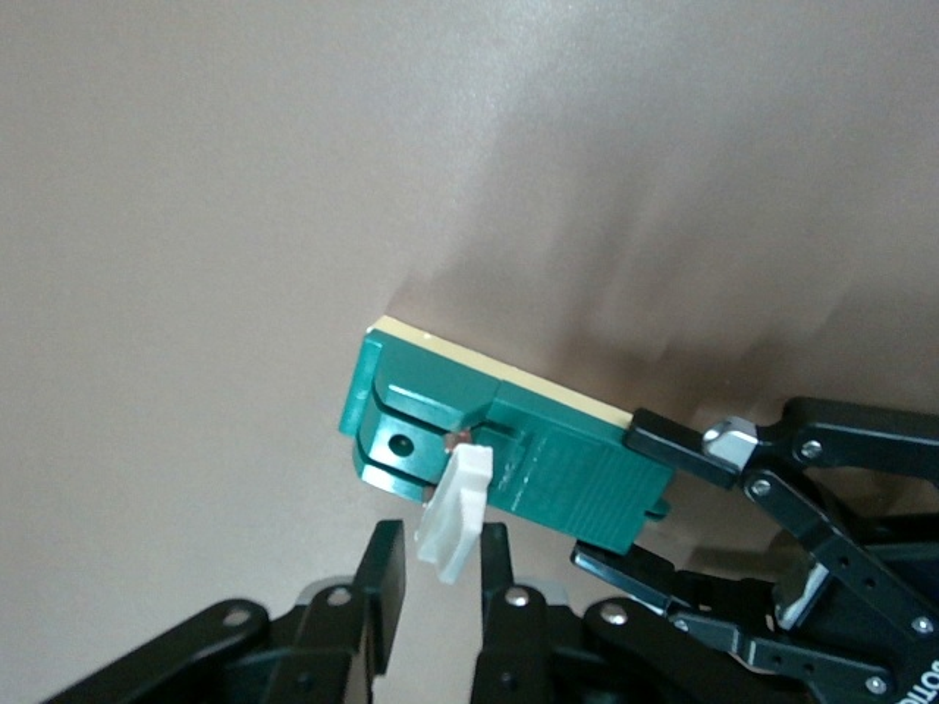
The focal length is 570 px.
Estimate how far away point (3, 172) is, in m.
0.232
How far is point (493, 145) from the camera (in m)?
0.192
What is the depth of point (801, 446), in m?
0.166
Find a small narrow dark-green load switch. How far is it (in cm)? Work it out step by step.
Pixel: (565, 475)
Edges: (350, 388), (663, 514)
Apparent size = √((663 − 350)² + (514 − 388)²) = 337 px
Real size ≈ 11.9 cm
Distance from the camera = focal length × real size / apparent size = 570 × 11.9 / 337 = 20.1 cm
